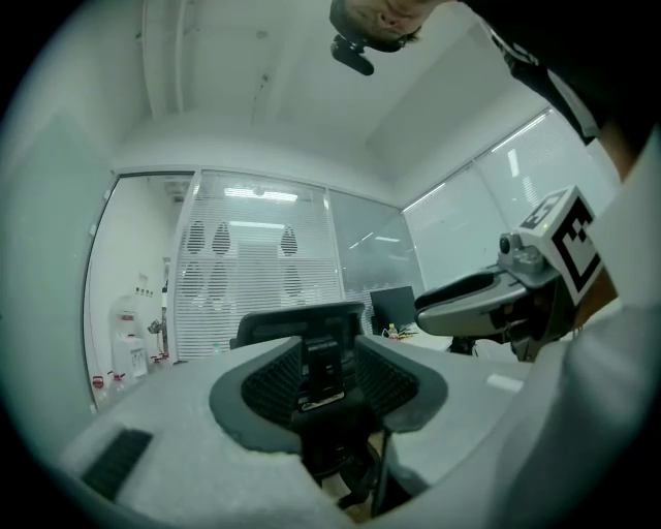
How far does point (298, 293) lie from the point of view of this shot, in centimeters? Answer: Approx. 115.6 centimeters
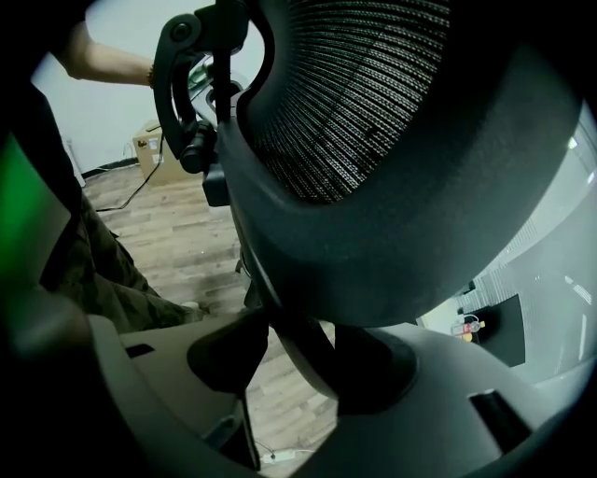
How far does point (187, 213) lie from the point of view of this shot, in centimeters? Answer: Approx. 104.8 centimeters
